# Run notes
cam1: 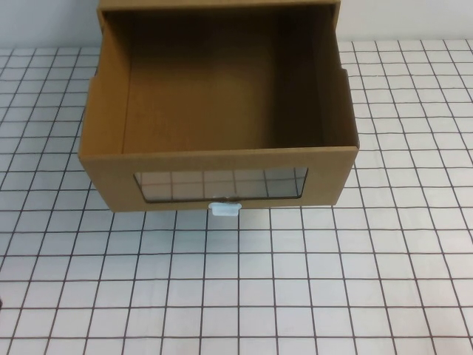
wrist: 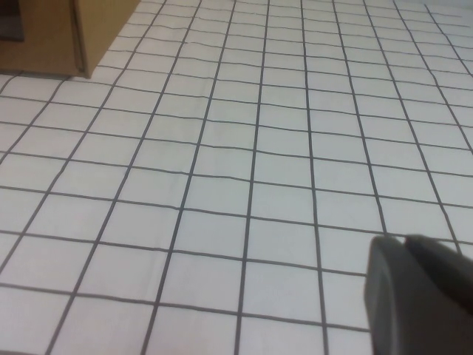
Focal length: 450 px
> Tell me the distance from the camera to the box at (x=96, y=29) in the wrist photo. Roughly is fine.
18 inches
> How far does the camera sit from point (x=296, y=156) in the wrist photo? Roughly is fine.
15 inches
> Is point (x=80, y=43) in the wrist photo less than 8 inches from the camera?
no
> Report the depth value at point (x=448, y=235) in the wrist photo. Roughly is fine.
12 inches
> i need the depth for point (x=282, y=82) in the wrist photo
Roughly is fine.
18 inches
